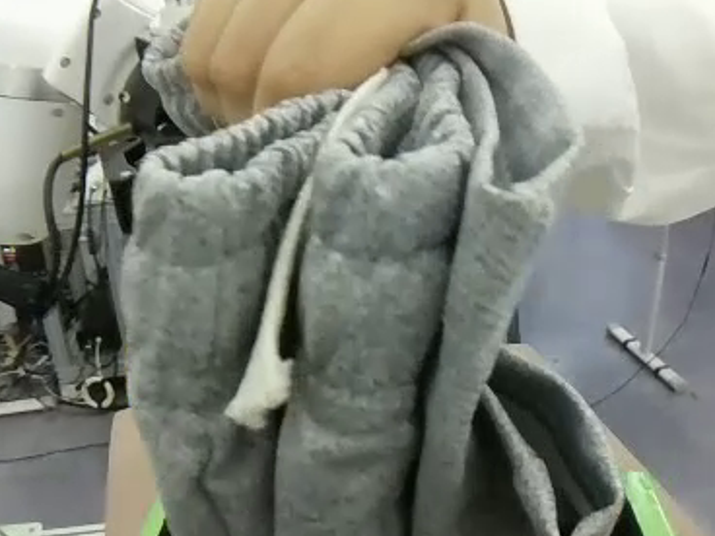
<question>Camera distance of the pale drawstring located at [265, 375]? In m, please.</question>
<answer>I'd estimate 0.096m.</answer>
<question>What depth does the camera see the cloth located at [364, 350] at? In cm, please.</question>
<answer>It's 9.2cm away.</answer>
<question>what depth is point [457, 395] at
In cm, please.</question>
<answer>Depth: 9.4cm.</answer>
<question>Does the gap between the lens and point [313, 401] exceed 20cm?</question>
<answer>no</answer>
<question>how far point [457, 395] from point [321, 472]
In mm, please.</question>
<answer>Around 22mm, point to point.</answer>
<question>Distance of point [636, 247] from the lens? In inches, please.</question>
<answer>Its depth is about 140.7in.</answer>
